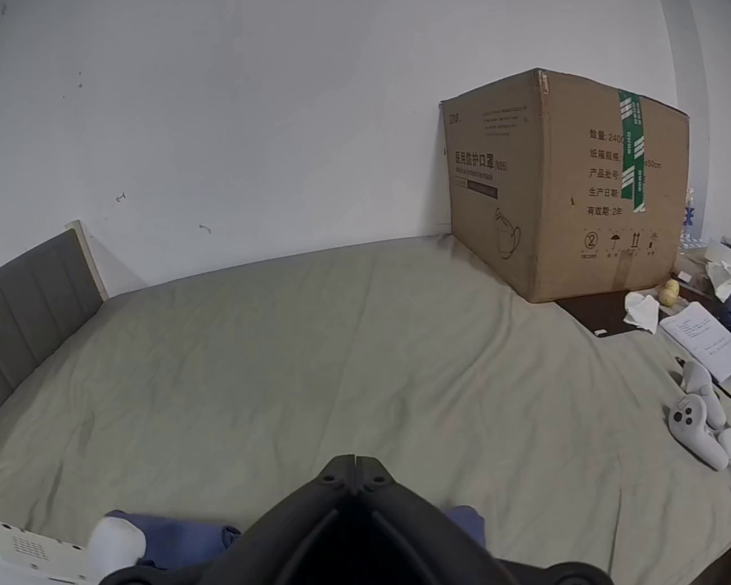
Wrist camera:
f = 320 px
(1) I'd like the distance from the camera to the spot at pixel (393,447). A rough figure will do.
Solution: ~37cm
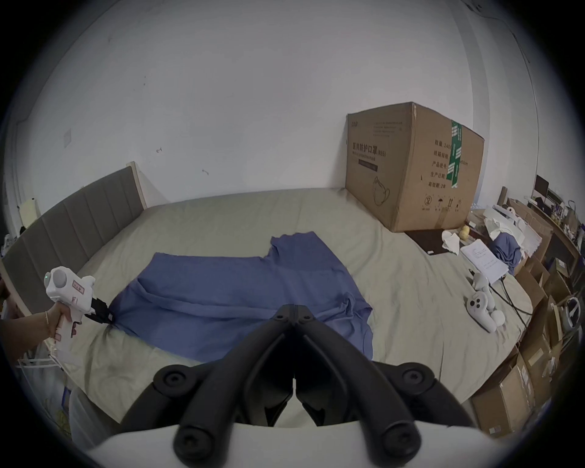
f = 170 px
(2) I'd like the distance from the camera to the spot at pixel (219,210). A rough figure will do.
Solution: ~84cm
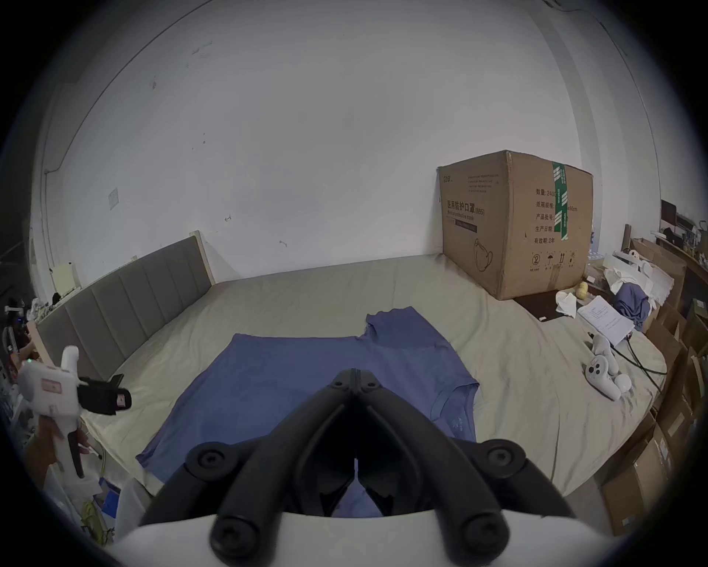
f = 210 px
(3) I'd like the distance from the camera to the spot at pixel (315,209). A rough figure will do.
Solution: ~110cm
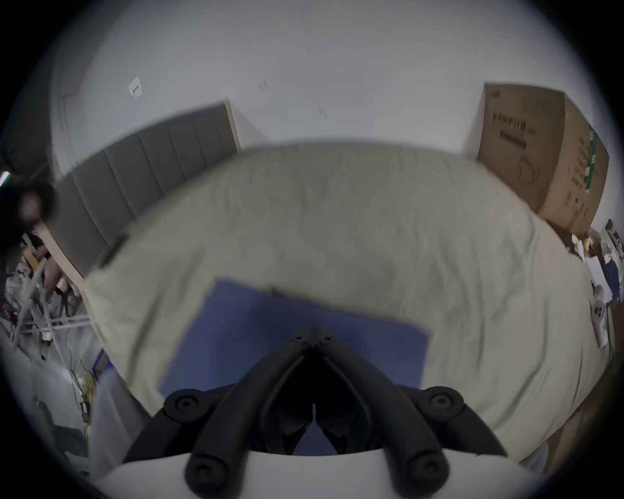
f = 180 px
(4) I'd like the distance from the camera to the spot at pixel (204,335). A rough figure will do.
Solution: ~18cm
